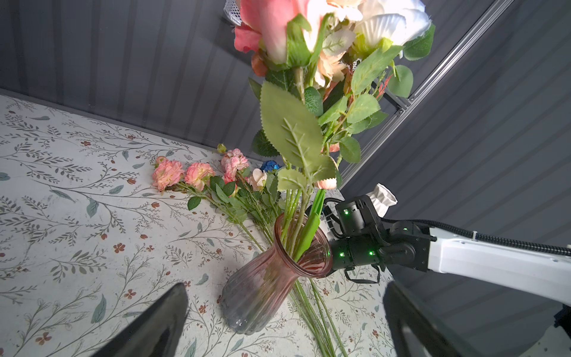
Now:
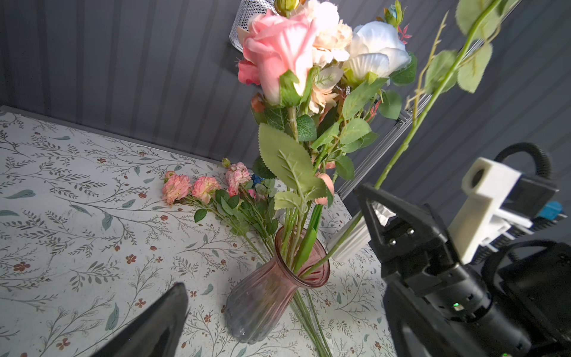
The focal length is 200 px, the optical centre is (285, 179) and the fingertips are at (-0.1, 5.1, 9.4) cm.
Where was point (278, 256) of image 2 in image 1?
[278, 244]
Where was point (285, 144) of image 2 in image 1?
[291, 111]
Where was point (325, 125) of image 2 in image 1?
[330, 101]
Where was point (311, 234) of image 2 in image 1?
[315, 220]
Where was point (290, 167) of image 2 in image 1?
[296, 141]
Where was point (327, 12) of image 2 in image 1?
out of view
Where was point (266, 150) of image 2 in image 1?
[269, 119]
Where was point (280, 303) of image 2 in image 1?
[279, 292]
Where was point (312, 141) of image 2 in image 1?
[318, 116]
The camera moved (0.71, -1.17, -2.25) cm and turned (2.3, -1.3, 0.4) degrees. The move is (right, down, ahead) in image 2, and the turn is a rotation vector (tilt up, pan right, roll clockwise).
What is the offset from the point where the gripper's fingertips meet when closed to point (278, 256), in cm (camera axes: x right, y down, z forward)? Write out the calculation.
In image 1: (278, 244)
Lens distortion: small
With the camera's turn undone = (278, 244) rotated by (-2.3, 1.3, -0.4) degrees = (283, 253)
Shift in x = 283 - 278 = 5 px, too small to triangulate
Depth ≈ 27.5 cm
Right of the camera ≈ -1.0 cm
Down from the camera ≈ 9.9 cm
From the fingertips = (right, down, depth) - fingertips = (-1.0, 9.9, 27.5) - (-0.1, 5.1, 9.4) = (-0.9, 4.8, 18.1) cm
Between the fingers? no
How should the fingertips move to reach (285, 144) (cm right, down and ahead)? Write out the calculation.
In image 1: (291, 111)
Lens distortion: small
With the camera's turn undone = (291, 111) rotated by (-2.3, 1.3, -0.4) degrees = (295, 120)
Shift in y = 120 - 144 = -24 px
Pixels from centre = 120 - 179 = -59 px
Depth = (focal length · move down - pixels from centre · move ahead) / shift = (200 · (-1.17) - (-59) · (-2.25)) / (-24) = (-234 - 132.75) / (-24) = -366.75 / (-24) = 15.3 cm
Right of the camera ≈ 0.0 cm
Down from the camera ≈ -2.5 cm
From the fingertips = (right, down, depth) - fingertips = (0.0, -2.5, 15.3) - (-0.1, 5.1, 9.4) = (0.1, -7.6, 5.9) cm
Between the fingers? no
